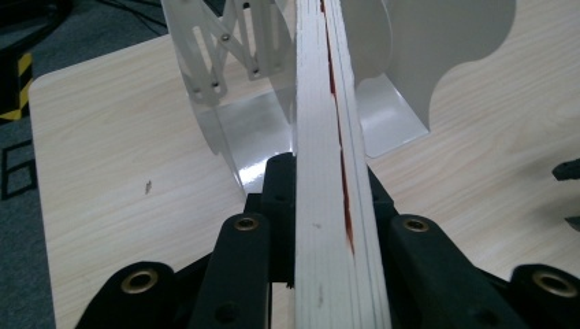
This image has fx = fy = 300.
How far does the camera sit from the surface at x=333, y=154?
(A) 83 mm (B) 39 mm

A

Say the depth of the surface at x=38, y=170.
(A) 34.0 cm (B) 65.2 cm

A

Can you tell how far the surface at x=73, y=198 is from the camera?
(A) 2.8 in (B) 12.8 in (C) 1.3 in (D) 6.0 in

B

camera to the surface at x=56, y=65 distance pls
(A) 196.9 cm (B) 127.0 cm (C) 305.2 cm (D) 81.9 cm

B

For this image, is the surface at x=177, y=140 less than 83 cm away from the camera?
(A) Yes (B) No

A

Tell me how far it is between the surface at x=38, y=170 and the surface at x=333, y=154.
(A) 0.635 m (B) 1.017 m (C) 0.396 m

C

